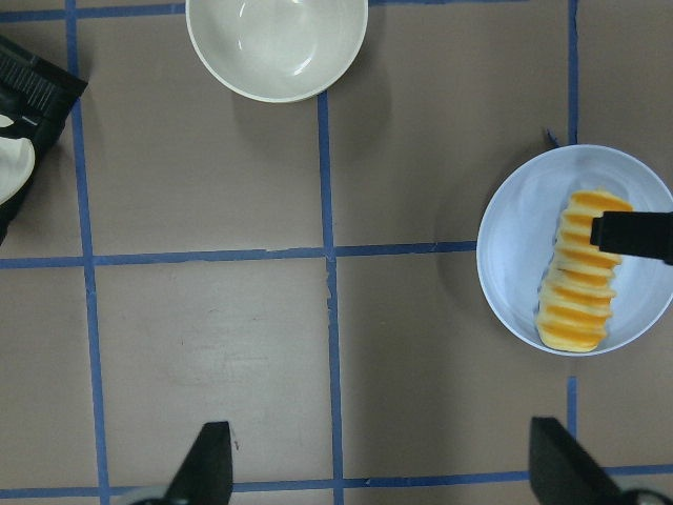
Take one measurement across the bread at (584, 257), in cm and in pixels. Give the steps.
Real size: about 15.1 cm
Endpoints: (565, 350), (599, 189)
Size in pixels = sqrt((599 - 565)^2 + (350 - 189)^2) = 165 px
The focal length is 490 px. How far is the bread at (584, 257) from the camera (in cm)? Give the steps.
Depth = focal length * real size / size in pixels = 490 * 15.1 / 165 = 44.8 cm
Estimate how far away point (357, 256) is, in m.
0.49
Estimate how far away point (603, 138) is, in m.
0.48
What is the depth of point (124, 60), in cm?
47.1
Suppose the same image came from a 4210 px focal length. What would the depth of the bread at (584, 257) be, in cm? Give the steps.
Depth = focal length * real size / size in pixels = 4210 * 15.1 / 165 = 385.3 cm
